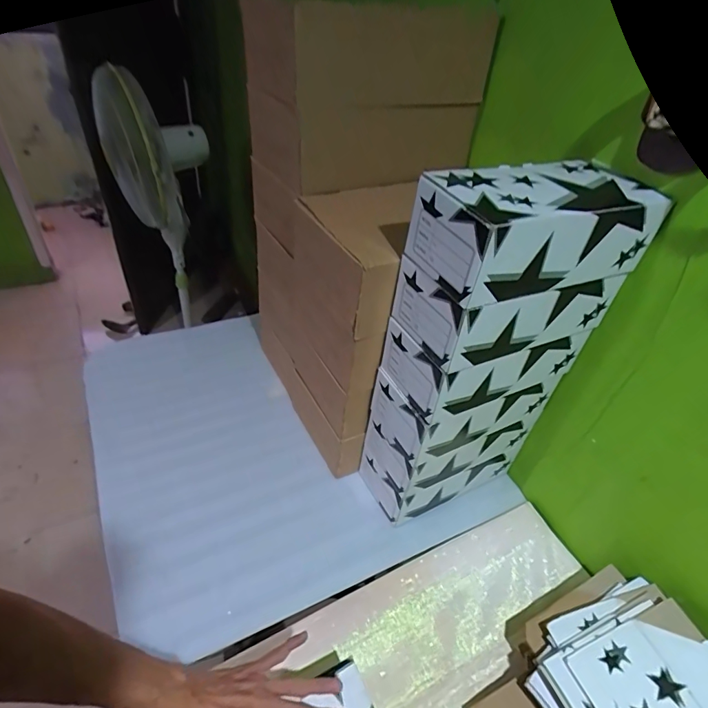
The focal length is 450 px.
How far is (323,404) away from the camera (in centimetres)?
79.4

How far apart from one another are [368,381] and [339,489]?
260mm

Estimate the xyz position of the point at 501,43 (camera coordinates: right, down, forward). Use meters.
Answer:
(0.211, -0.443, 0.642)

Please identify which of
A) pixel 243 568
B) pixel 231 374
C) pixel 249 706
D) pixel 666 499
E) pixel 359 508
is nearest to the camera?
pixel 249 706

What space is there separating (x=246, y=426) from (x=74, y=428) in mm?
1267

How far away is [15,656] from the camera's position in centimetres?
34.8

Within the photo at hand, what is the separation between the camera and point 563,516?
0.780m

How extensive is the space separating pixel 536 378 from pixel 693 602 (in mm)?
362

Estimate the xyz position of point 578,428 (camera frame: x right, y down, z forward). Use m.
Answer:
(0.358, 0.118, 0.718)

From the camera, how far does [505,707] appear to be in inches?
22.42

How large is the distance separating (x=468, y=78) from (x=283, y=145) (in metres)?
0.301

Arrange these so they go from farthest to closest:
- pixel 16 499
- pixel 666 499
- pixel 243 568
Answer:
pixel 16 499, pixel 243 568, pixel 666 499

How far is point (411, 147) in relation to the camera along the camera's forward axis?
0.690 metres

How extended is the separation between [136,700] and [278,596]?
0.271 meters

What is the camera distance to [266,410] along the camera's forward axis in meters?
0.927

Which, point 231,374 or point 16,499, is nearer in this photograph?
point 231,374

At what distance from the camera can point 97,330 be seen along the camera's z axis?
2470mm

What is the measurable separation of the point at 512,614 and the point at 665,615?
0.200m

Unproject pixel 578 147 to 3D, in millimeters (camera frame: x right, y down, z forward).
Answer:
(297, -274, 595)

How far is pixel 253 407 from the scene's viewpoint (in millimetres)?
939

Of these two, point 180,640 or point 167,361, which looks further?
point 167,361

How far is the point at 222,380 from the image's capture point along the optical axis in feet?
3.292
